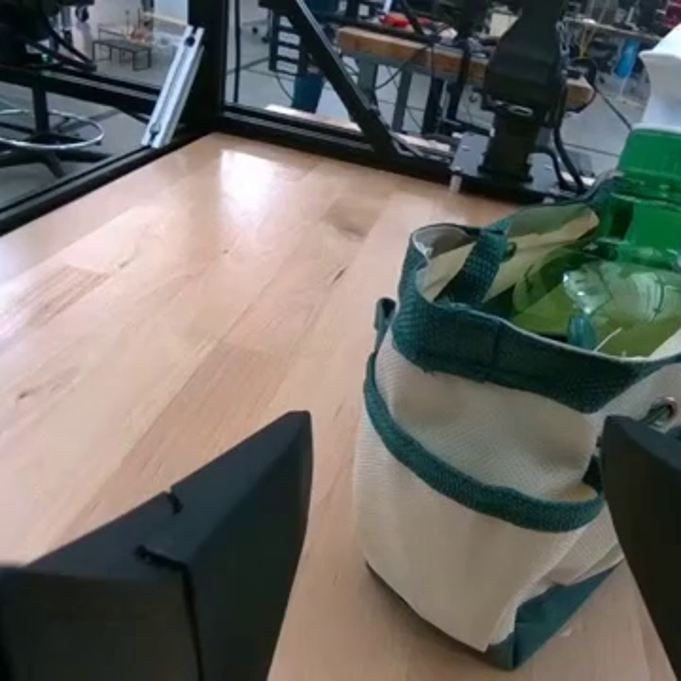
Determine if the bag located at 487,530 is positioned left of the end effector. No.
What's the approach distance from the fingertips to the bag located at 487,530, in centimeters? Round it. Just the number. 5
